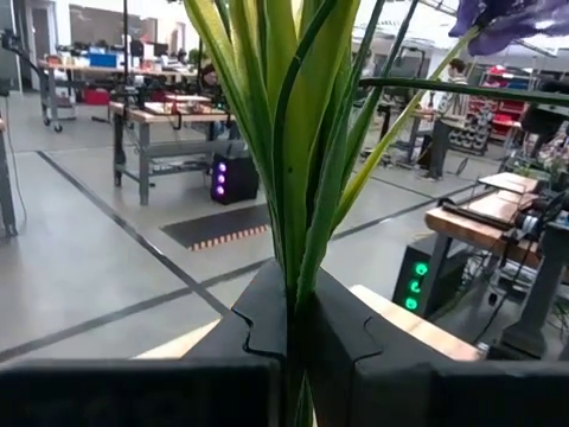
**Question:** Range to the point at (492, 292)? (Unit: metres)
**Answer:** Approx. 2.453 m.

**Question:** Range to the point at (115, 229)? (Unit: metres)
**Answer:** Approx. 2.961 m.

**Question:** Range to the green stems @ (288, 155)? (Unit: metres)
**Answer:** Approx. 0.096 m.

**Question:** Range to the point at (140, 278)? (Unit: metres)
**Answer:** Approx. 2.428 m.

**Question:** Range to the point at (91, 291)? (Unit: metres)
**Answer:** Approx. 2.227 m.

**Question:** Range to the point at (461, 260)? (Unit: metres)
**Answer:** Approx. 2.105 m.

